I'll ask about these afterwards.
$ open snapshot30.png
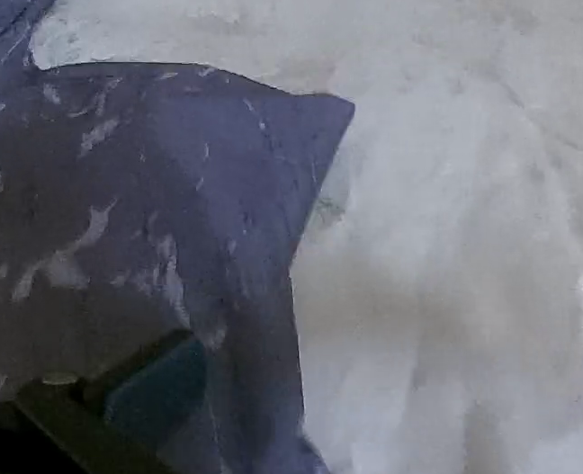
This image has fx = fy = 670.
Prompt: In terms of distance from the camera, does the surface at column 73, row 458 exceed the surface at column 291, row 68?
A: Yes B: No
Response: B: No

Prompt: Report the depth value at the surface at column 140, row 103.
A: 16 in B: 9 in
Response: B: 9 in

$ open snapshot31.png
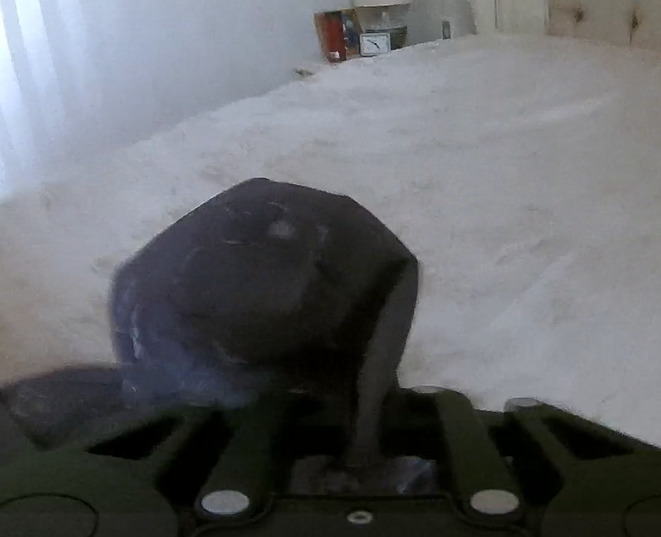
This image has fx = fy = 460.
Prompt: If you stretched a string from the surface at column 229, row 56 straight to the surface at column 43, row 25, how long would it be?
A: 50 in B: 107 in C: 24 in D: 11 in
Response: C: 24 in

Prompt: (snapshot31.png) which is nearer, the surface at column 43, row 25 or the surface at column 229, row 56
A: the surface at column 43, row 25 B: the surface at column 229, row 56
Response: A: the surface at column 43, row 25

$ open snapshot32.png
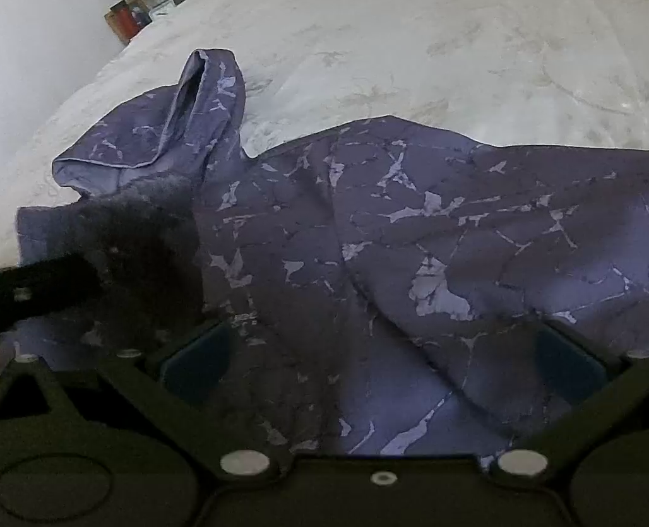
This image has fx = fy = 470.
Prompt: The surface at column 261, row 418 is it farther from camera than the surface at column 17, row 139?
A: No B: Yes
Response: A: No

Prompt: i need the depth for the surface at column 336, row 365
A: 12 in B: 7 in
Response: B: 7 in

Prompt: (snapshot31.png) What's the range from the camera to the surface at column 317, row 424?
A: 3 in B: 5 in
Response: A: 3 in

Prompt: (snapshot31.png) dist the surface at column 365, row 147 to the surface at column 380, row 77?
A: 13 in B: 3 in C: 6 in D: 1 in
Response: A: 13 in

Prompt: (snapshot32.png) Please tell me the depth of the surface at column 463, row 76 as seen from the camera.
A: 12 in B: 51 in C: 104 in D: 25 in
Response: A: 12 in

